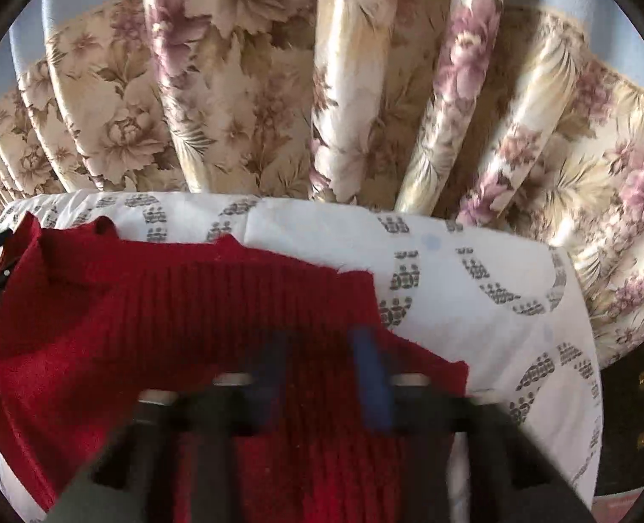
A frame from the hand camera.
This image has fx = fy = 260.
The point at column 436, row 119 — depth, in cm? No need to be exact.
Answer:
22 centimeters
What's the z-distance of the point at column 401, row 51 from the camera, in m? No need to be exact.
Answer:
0.23 meters
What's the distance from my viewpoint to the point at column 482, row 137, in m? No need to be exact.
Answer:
0.25 meters
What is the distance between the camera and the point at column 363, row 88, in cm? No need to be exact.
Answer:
21 centimeters
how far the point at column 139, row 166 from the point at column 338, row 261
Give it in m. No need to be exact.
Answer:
0.41 meters
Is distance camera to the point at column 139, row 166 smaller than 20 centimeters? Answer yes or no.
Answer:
no
